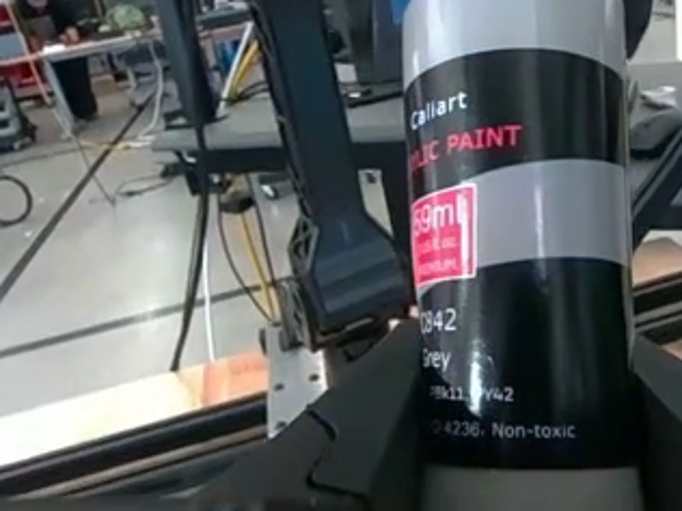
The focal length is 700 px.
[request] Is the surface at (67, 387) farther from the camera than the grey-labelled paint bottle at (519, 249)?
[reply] Yes
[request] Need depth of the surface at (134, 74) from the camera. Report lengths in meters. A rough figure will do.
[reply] 6.08 m
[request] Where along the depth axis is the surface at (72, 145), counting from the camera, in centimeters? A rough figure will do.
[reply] 572 cm
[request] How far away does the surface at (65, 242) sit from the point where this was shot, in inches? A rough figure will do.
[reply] 153 in
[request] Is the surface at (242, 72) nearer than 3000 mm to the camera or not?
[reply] Yes
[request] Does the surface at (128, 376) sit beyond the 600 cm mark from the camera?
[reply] No
